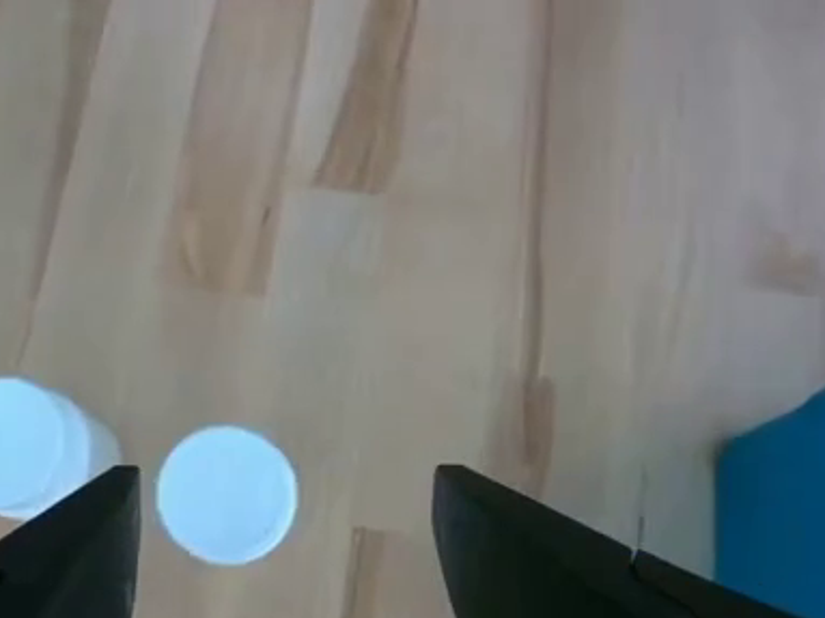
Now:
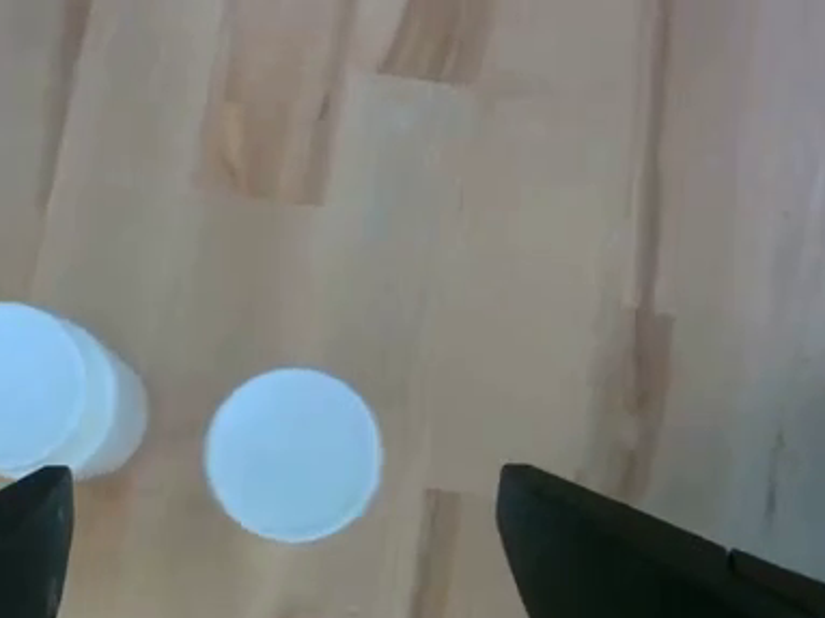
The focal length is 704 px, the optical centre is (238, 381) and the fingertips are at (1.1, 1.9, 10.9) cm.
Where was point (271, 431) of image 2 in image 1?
[208, 476]
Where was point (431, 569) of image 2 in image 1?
[358, 595]
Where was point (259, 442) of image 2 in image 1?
[199, 485]
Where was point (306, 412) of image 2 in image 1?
[232, 460]
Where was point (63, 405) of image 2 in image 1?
[47, 457]
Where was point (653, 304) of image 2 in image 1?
[538, 371]
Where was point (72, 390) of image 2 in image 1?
[54, 445]
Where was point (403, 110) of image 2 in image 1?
[330, 216]
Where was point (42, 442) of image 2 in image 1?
[32, 487]
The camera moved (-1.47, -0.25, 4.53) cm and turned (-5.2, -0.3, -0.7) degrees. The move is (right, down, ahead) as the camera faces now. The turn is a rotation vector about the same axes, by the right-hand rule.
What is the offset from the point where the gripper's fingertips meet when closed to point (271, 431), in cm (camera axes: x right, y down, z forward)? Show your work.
Same point in image 1: (208, 476)
Lens distortion: small
Corrected for the turn = (208, 476) rotated by (5.2, 0.3, 0.7) degrees = (211, 411)
Shift in x = 211 − 271 = -60 px
Pixels from centre = 211 − 238 = -27 px
Depth = (focal length × move right − pixels from centre × move ahead) ÷ shift = (704 × (-1.47) − (-27) × 4.53) ÷ (-60) = (-1034.88 − (-122.31)) ÷ (-60) = -912.57 ÷ (-60) = 15.2 cm
Right of the camera = (x − centre x) × depth ÷ focal length = (271 − 238) × 15.2 ÷ 704 = 0.7 cm
Down from the camera = (y − centre y) × depth ÷ focal length = (431 − 381) × 15.2 ÷ 704 = 1.1 cm
Offset = (right, down, depth) − fingertips = (0.7, 1.1, 15.2) − (1.1, 1.9, 10.9) = (-0.4, -0.8, 4.3) cm
Would the fingertips close on that exact spot? no
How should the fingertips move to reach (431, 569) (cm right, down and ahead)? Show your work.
Same point in image 1: (358, 595)
Lens distortion: small
Corrected for the turn = (358, 595) rotated by (5.2, 0.3, 0.7) degrees = (357, 528)
Shift in x = 357 − 431 = -74 px
Pixels from centre = 357 − 238 = 119 px
Depth = (focal length × move right − pixels from centre × move ahead) ÷ shift = (704 × (-1.47) − 119 × 4.53) ÷ (-74) = (-1034.88 − 539.07) ÷ (-74) = -1573.95 ÷ (-74) = 21.3 cm
Right of the camera = (x − centre x) × depth ÷ focal length = (431 − 238) × 21.3 ÷ 704 = 5.8 cm
Down from the camera = (y − centre y) × depth ÷ focal length = (569 − 381) × 21.3 ÷ 704 = 5.7 cm
Offset = (right, down, depth) − fingertips = (5.8, 5.7, 21.3) − (1.1, 1.9, 10.9) = (4.7, 3.8, 10.4) cm
Would the fingertips close on that exact spot? no
